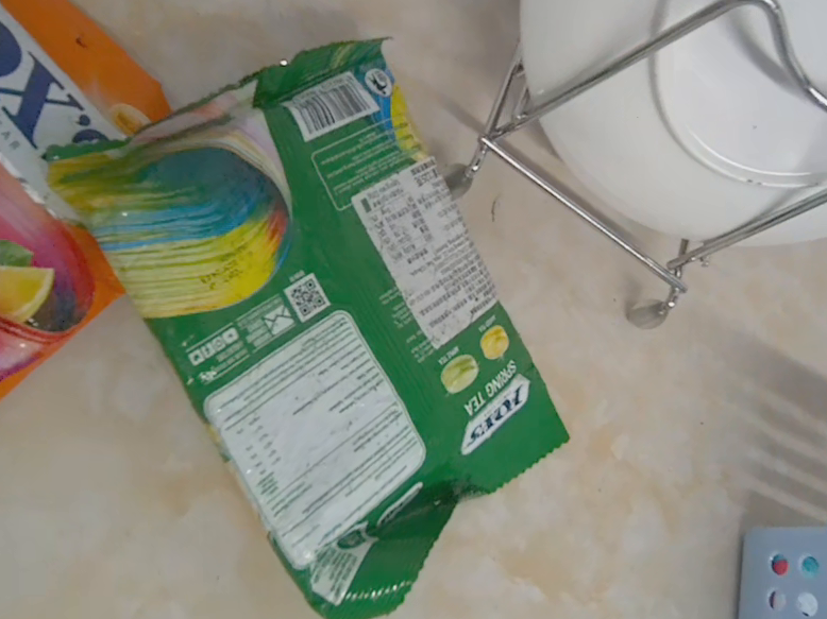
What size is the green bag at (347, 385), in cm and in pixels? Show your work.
Physical size ≈ 15.7 cm
Opposite edges: (207, 99), (428, 551)
Size in the image = √((428 − 207)² + (551 − 99)²) = 503 px
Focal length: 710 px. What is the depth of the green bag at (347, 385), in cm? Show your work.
Depth = focal length × physical size ÷ size in the image = 710 × 15.7 ÷ 503 = 22.2 cm
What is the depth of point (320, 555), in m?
0.227
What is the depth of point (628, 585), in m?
0.302
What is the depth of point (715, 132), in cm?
24.7
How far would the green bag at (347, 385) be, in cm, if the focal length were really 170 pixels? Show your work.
Depth = focal length × physical size ÷ size in the image = 170 × 15.7 ÷ 503 = 5.3 cm
